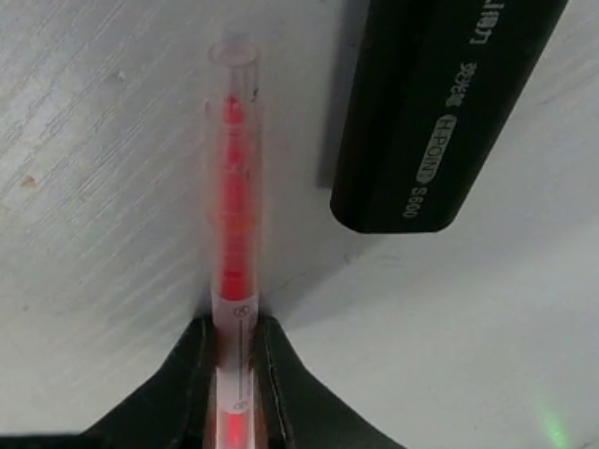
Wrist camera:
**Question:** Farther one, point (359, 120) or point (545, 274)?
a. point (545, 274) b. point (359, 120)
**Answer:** a.

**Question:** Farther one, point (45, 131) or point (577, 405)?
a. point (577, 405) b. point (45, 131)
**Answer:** a.

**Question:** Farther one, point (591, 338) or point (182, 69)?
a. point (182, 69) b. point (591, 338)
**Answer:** b.

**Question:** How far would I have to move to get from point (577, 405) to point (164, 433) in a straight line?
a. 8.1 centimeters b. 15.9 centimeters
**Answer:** b.

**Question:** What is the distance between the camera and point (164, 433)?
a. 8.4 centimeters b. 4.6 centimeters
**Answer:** a.

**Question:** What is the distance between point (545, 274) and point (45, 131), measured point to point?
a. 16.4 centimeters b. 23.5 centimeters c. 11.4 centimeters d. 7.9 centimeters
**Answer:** c.

